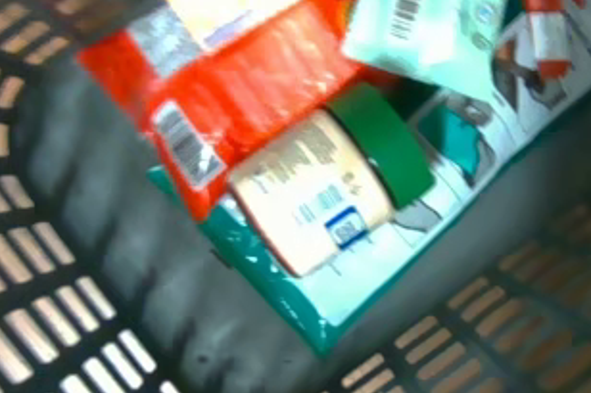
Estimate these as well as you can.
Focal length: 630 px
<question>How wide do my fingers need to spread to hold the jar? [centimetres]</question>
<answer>8.3 cm</answer>
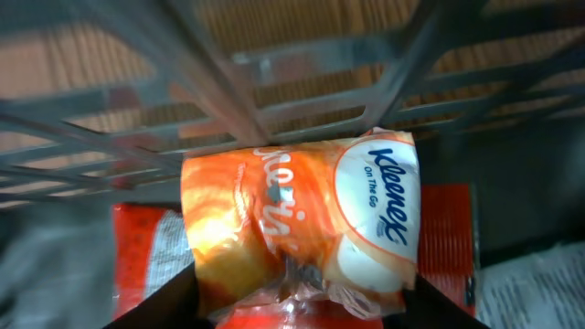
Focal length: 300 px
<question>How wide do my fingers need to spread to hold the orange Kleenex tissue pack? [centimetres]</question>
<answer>5.9 cm</answer>
